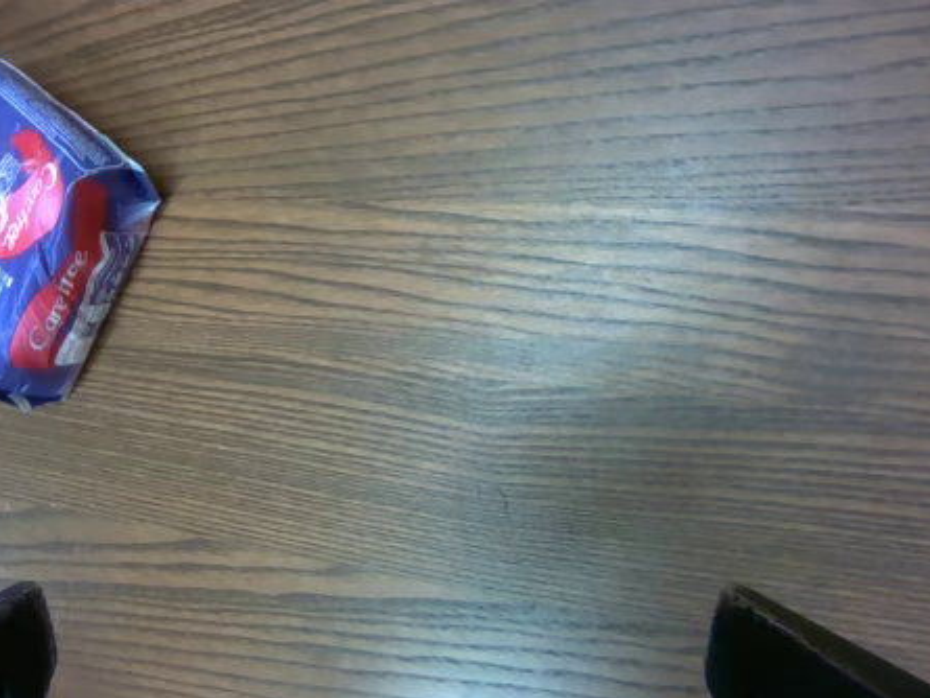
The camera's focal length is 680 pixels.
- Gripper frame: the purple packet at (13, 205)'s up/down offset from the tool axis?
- Up by 1.7 cm
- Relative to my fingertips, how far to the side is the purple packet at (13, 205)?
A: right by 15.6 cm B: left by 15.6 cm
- B
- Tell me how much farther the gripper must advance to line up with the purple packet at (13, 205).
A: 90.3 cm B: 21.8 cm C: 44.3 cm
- B
